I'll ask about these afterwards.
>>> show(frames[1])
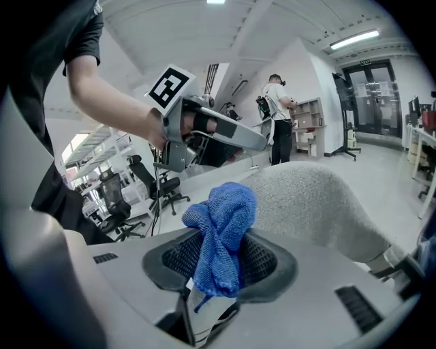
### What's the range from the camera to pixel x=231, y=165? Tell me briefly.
The depth is 2.43 m.

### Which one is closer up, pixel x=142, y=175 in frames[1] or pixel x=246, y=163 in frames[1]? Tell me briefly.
Closer: pixel x=142, y=175 in frames[1]

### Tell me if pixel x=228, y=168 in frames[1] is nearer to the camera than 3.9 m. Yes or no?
Yes.

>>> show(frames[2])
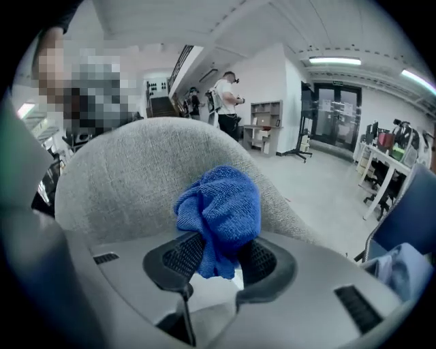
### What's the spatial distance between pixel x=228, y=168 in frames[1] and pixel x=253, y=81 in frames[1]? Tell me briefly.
Best guess: 3.46 m.

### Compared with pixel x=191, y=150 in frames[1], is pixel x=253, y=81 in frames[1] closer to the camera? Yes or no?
No.

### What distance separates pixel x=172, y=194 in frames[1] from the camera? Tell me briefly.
1.86 m or so.

